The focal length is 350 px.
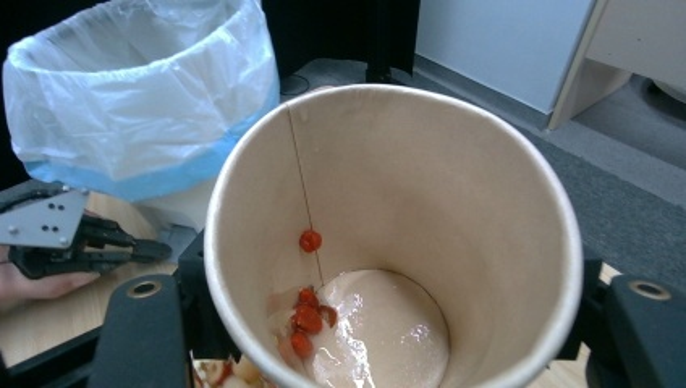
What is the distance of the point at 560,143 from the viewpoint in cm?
141.9

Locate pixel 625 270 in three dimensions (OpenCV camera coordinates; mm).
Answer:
(825, 224, 1014)

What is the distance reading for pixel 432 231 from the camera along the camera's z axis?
130 mm

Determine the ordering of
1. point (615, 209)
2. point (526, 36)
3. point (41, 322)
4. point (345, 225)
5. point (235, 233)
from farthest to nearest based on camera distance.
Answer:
1. point (526, 36)
2. point (615, 209)
3. point (41, 322)
4. point (345, 225)
5. point (235, 233)

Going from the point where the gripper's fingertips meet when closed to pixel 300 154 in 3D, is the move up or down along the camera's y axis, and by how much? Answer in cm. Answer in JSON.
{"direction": "up", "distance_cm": 1.8}

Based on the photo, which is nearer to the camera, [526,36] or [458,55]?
[526,36]

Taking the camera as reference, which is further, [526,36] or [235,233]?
[526,36]

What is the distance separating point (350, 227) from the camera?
146 millimetres

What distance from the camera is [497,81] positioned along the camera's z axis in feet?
5.165

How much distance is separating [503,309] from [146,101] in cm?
29.0

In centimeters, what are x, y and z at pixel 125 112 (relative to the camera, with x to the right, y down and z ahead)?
(-17.2, -6.5, 27.7)

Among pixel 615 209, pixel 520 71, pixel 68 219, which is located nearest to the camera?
pixel 68 219

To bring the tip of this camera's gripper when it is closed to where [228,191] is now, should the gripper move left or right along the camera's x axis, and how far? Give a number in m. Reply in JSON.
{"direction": "left", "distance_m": 0.033}

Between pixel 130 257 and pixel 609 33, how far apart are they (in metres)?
1.494

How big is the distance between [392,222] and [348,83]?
1.723 metres

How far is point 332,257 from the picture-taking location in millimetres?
155

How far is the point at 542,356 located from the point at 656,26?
1461 millimetres

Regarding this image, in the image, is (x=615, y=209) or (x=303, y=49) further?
(x=303, y=49)

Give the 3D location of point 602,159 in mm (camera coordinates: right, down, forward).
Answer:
(996, -132, 1332)

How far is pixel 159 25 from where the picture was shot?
1.366 ft

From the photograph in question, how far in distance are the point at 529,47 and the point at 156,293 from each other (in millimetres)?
1643

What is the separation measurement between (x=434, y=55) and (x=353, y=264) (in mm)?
1863

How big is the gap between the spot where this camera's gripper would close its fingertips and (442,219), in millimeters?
27

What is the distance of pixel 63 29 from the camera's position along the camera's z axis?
1.159 feet

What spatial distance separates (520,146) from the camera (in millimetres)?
81

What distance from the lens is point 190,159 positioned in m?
0.314

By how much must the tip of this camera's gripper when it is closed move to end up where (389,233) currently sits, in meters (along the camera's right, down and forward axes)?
(0.011, 0.010, 0.036)
